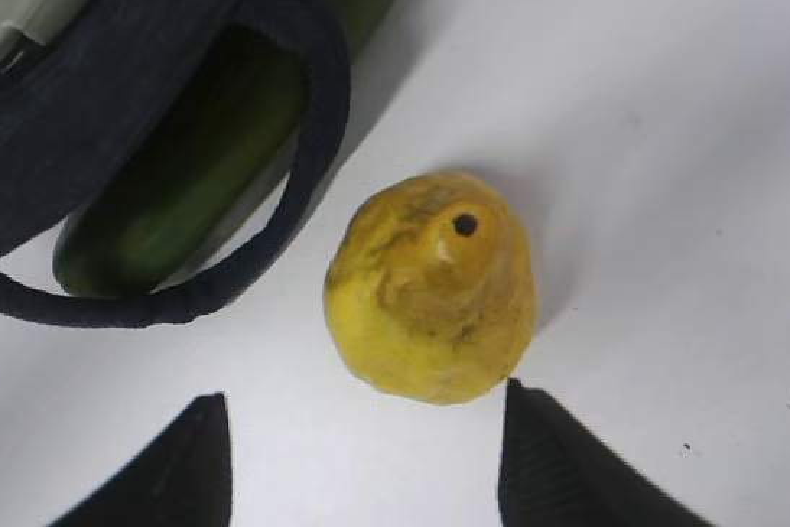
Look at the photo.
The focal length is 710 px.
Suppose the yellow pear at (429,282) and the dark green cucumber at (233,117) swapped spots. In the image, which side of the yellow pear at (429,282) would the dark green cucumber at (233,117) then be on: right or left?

right

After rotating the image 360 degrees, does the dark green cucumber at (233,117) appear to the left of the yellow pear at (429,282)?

yes

